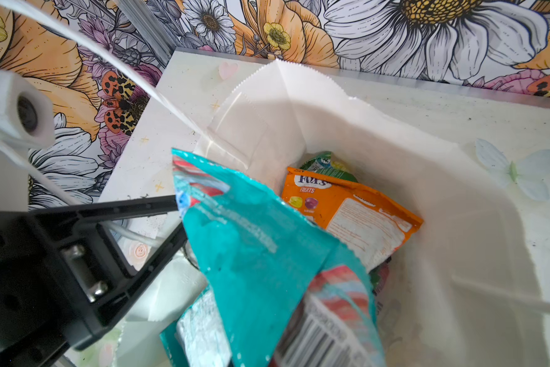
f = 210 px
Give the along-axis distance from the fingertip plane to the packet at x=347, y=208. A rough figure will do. Roughly 10 cm.
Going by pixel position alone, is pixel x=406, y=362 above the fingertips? No.
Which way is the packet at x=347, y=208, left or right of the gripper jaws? For the packet at x=347, y=208, it's right.
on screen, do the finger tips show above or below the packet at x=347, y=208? In the camera image, the finger tips are below the packet at x=347, y=208.
